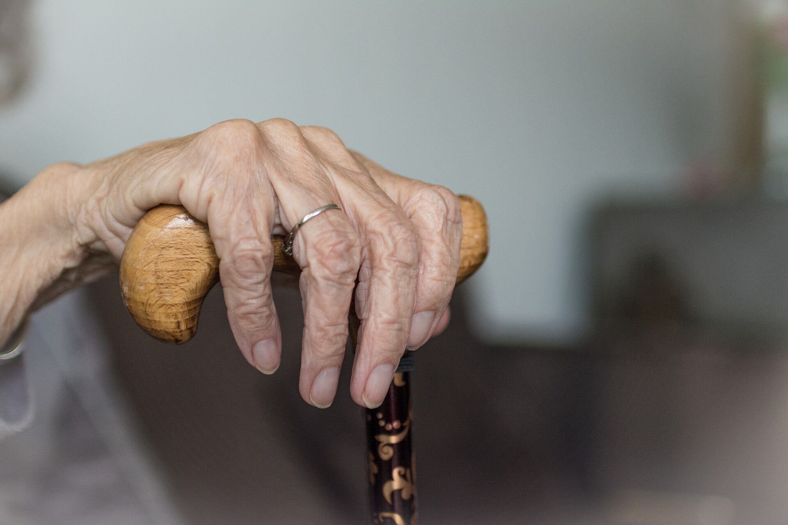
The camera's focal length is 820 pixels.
The depth of the silver ring located at (300, 223) is 24 cm.
The curved wooden knob is at a depth of 23 cm.
End to end, the silver ring located at (300, 223) spans about 2 cm.
